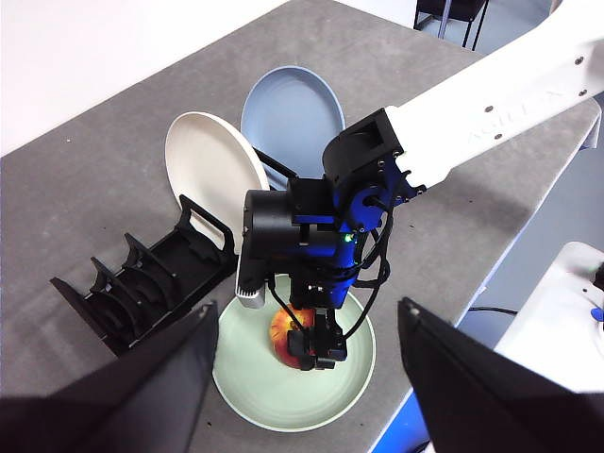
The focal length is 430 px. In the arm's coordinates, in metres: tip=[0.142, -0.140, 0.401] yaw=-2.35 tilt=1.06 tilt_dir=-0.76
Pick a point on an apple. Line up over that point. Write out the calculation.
Apple: at (281, 323)
Spot straight below the gripper: below the image
Offset right in the image ~ -0.046 m
Offset up in the image ~ 0.186 m
Image right, in the arm's axes = (cos(yaw), sin(yaw)) = (cos(-2.35), sin(-2.35)) = (-0.703, -0.711)
Image up, in the arm's axes = (-sin(yaw), cos(yaw)) = (0.711, -0.703)
Move = offset right * image right + offset up * image up = -0.046 * (-0.703, -0.711) + 0.186 * (0.711, -0.703) = (0.165, -0.098) m
New position = tip + move = (0.142, -0.140) + (0.165, -0.098) = (0.307, -0.238) m
Distance to move = sqrt(0.165**2 + (-0.098)**2) = 0.192 m
Lined up already (within 0.02 m)? 0.192 >= 0.02, so no
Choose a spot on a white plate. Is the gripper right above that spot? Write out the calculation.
White plate: at (277, 396)
Spot straight below the gripper: below the image
Offset right in the image ~ -0.050 m
Offset up in the image ~ 0.111 m
Image right, in the arm's axes = (cos(yaw), sin(yaw)) = (cos(-2.35), sin(-2.35)) = (-0.703, -0.711)
Image up, in the arm's axes = (-sin(yaw), cos(yaw)) = (0.711, -0.703)
Move = offset right * image right + offset up * image up = -0.050 * (-0.703, -0.711) + 0.111 * (0.711, -0.703) = (0.114, -0.042) m
New position = tip + move = (0.142, -0.140) + (0.114, -0.042) = (0.256, -0.182) m
Distance to move = sqrt(0.114**2 + (-0.042)**2) = 0.121 m
Lined up (within 0.02 m)? 0.121 >= 0.02, so no
